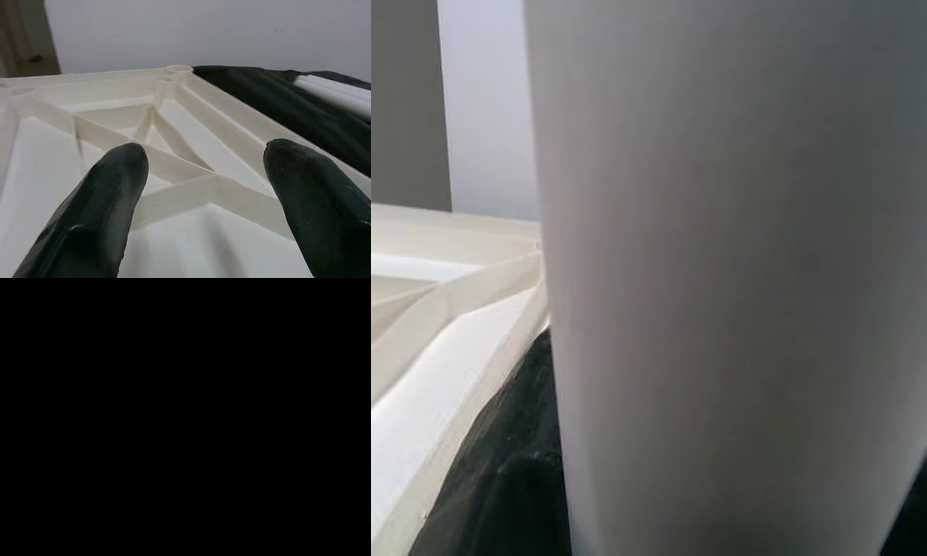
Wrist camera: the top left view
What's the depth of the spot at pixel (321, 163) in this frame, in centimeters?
7.1

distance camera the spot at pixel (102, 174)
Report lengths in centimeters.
7.0

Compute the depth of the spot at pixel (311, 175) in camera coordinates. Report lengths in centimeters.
7.0

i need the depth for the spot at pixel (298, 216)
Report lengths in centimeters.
7.8

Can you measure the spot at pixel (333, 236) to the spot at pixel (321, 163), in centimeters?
2.1

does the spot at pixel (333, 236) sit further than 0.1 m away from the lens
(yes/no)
No

